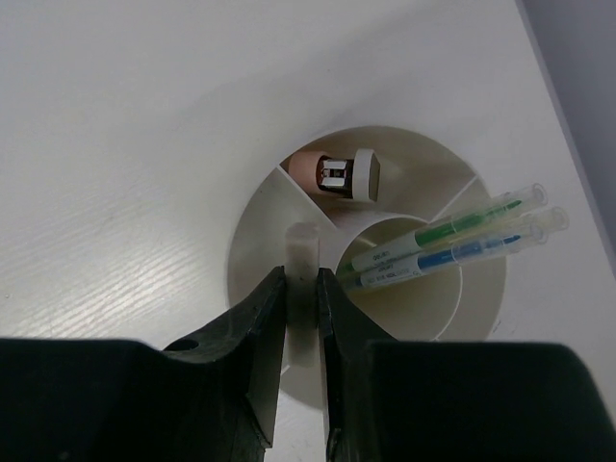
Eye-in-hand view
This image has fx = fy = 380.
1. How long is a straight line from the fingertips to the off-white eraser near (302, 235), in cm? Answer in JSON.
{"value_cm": 2.3}
